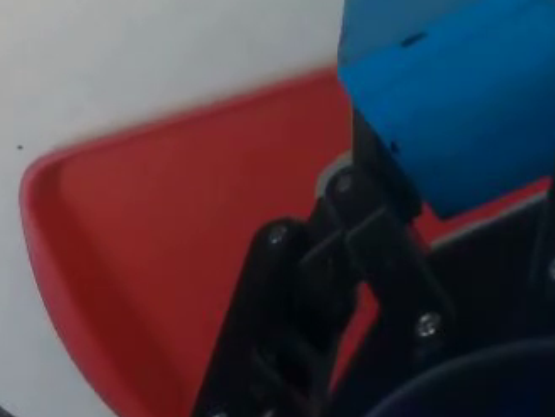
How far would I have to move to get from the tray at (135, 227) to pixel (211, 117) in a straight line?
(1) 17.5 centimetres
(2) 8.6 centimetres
(2)
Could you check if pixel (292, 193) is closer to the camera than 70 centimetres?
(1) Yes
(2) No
(1)
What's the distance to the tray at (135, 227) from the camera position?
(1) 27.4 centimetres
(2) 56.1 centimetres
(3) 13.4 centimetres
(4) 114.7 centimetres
(2)
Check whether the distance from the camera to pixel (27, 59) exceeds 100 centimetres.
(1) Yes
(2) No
(2)
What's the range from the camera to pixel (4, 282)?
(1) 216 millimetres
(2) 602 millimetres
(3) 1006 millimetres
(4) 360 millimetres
(2)
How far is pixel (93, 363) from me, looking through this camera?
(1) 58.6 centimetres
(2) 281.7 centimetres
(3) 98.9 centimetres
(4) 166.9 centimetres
(1)
